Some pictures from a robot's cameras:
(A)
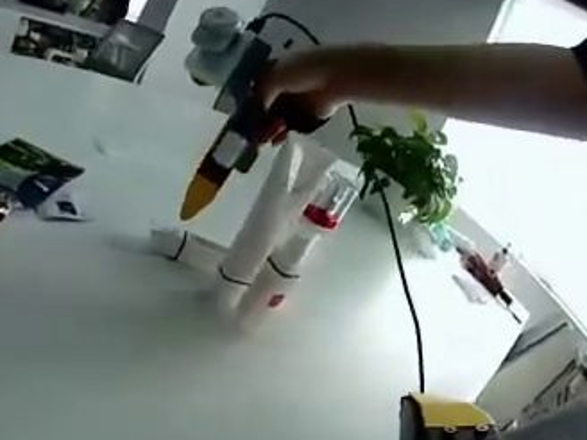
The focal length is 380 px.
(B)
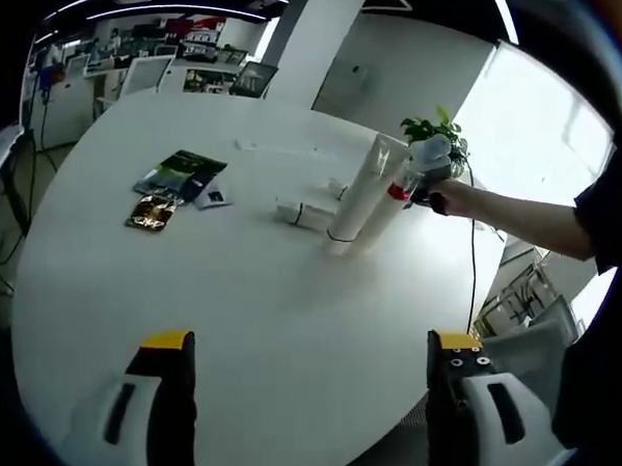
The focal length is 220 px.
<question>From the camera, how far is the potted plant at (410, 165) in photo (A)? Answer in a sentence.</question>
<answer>That's 1096 mm.</answer>
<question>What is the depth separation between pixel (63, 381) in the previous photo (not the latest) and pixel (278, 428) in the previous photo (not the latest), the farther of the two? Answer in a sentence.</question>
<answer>Pixel (278, 428) in the previous photo (not the latest) is farther by 79 mm.</answer>
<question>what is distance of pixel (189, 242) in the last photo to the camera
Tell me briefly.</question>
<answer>Close to 247 mm.</answer>
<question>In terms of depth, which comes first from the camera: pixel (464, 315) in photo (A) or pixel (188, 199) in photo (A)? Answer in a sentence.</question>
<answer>Pixel (188, 199) in photo (A) is nearer the lens.</answer>
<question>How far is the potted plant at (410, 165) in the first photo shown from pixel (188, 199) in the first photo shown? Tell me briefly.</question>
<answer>~884 mm</answer>
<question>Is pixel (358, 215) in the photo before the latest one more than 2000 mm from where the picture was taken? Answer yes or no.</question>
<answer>no</answer>
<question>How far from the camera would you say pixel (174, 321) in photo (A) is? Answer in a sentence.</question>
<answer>Pixel (174, 321) in photo (A) sits about 319 mm away.</answer>
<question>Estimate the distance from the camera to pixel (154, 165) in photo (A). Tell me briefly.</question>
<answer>About 584 mm from the camera.</answer>
